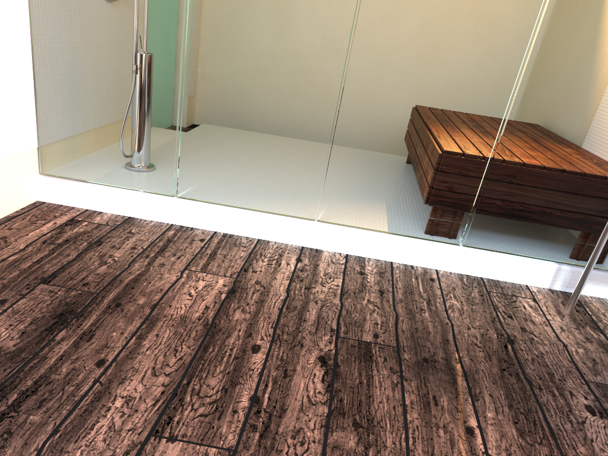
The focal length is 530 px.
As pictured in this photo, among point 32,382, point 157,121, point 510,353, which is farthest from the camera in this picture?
point 157,121

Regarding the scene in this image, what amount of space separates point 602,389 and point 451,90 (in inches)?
49.3

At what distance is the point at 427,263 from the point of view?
247 centimetres

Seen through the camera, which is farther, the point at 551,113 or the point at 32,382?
the point at 551,113

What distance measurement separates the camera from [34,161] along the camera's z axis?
2473 millimetres

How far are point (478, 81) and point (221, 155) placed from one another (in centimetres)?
114

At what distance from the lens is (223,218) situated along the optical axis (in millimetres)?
2488

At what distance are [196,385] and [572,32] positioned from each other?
6.18 ft

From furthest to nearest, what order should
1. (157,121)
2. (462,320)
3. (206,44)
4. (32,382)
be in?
(157,121) > (206,44) > (462,320) > (32,382)

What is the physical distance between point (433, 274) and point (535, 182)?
0.59 meters

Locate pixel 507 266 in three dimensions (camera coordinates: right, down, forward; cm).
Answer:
(94, 8, 243)

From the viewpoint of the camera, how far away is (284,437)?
135cm

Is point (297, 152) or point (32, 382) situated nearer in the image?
point (32, 382)

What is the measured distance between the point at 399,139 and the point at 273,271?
2.56 ft

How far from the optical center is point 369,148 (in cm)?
229

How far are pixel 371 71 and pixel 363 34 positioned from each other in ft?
0.48

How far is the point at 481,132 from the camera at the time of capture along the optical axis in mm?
2209

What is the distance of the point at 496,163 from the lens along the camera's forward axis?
226 cm

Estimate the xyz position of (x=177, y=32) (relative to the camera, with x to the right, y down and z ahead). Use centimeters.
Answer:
(-53, -90, 220)

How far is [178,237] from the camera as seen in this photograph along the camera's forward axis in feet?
7.85

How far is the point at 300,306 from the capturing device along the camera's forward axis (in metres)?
1.97

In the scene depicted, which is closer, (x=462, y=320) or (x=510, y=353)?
(x=510, y=353)

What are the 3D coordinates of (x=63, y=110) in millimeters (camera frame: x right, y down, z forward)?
(-1088, -626, 2383)
